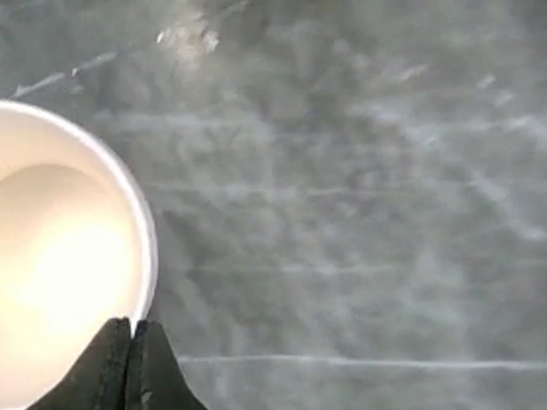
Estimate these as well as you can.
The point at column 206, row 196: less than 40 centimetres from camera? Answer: Yes
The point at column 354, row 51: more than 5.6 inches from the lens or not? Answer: Yes
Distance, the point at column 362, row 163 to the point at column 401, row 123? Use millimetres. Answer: Approximately 24 millimetres.
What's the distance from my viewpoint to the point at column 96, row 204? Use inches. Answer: Somewhere near 12.5 inches.
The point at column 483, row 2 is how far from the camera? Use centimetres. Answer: It's 35.3 centimetres away.
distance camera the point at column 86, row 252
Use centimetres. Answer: I'd say 31.9 centimetres.
